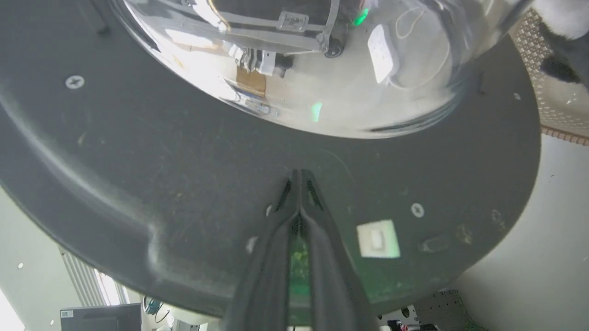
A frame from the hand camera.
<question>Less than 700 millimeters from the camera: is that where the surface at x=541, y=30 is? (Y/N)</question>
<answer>Y</answer>
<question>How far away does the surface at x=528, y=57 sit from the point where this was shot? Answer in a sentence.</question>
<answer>Looking through the camera, the surface at x=528, y=57 is about 36.2 centimeters away.</answer>
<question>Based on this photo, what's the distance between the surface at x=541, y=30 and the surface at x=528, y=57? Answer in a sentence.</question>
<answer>The segment joining the surface at x=541, y=30 and the surface at x=528, y=57 has a length of 4.2 centimeters.</answer>
